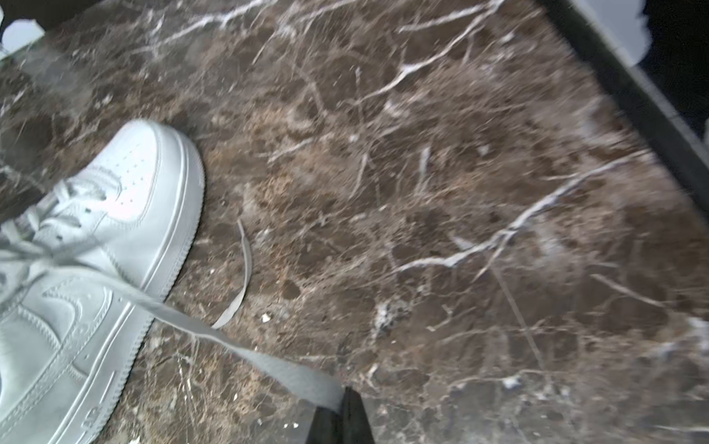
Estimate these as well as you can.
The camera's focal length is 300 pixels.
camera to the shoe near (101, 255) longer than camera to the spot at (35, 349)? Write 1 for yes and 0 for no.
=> 1
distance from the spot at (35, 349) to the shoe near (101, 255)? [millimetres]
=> 68mm
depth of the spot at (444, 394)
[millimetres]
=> 209mm
